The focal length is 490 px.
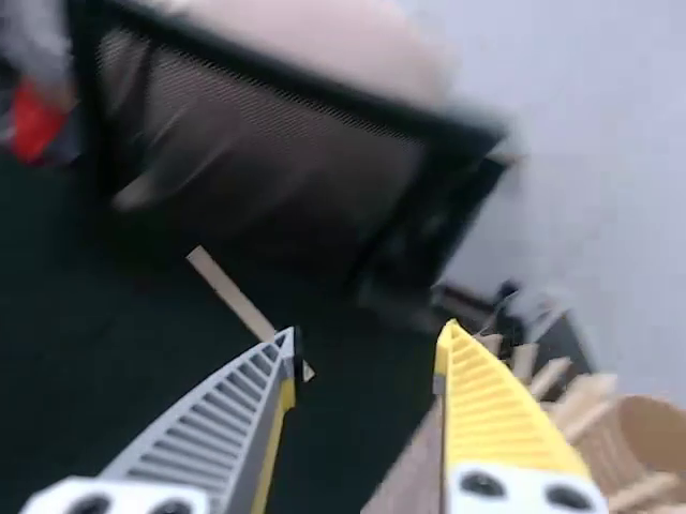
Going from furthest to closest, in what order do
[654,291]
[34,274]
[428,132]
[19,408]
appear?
[654,291] → [428,132] → [34,274] → [19,408]

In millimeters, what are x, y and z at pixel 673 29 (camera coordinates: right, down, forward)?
(1031, -669, 1457)

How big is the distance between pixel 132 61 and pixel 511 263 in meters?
1.835

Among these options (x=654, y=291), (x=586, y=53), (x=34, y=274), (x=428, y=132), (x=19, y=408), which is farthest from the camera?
(x=586, y=53)

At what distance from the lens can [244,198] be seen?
22.89 inches

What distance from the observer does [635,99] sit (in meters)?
1.593

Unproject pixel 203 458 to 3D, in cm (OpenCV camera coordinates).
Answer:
(-2.2, 3.6, 8.4)

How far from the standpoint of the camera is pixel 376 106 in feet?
1.636

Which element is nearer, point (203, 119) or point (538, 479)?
point (538, 479)

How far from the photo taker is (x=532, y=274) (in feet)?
6.638

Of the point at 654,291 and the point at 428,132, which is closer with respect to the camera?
the point at 428,132

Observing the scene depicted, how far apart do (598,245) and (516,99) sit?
1.944 ft

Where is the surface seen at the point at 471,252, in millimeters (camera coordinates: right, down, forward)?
(599, 5, 2092)

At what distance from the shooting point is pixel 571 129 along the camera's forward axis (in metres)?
1.762

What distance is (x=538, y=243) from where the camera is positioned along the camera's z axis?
1963mm

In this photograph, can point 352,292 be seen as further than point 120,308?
Yes

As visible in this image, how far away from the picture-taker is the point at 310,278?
0.523 meters

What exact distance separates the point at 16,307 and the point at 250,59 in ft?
0.991

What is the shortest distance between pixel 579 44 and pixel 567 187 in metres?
0.499

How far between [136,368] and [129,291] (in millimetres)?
82

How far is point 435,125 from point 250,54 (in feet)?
0.659

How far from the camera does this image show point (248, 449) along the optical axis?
0.286 feet

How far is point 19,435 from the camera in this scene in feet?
0.986
